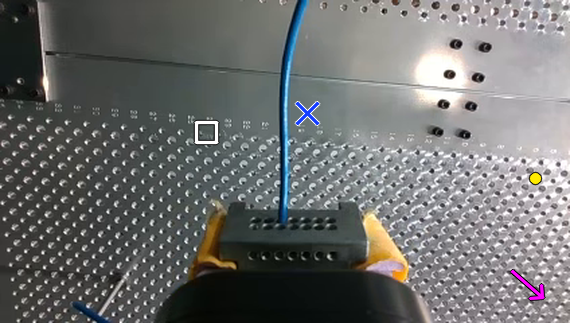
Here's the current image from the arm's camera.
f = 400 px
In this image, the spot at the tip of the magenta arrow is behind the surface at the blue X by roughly 7.5 centimetres.
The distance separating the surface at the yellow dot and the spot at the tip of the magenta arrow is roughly 16.4 centimetres.
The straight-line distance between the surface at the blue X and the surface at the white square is 11.1 centimetres.
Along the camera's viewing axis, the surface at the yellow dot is 46.0 centimetres out.
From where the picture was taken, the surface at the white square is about 44.0 centimetres away.
